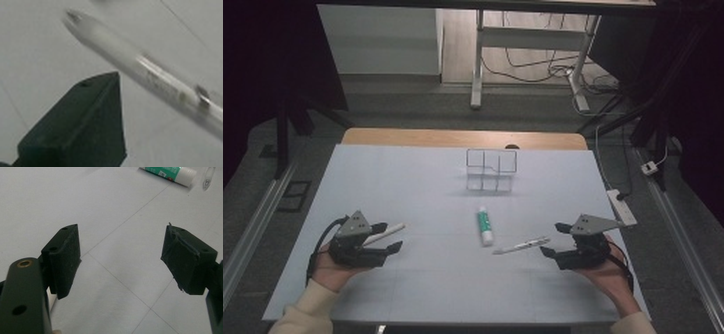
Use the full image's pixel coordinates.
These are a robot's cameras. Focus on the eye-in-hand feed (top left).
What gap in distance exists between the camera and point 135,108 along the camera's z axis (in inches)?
7.02

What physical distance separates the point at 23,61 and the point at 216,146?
10.5 cm

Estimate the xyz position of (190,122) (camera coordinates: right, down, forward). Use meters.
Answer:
(0.035, 0.018, 0.168)

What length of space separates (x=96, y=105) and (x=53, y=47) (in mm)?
128

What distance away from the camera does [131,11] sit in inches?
8.38

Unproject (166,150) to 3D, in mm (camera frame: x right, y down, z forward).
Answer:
(24, 29, 163)

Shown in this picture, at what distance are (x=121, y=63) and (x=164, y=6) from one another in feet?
0.15

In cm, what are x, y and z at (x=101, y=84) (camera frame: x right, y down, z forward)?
(-0.2, 0.0, 9.3)

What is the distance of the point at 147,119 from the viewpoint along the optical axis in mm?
174

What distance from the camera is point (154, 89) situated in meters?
0.18

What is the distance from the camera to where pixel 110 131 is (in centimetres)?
9.1

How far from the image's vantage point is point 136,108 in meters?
0.18

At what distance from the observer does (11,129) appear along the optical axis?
18.4cm

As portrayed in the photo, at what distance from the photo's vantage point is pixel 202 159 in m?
0.16

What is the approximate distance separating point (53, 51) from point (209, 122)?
8.9 centimetres

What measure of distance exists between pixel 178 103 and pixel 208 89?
0.02 m

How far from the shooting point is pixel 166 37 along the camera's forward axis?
0.651 feet
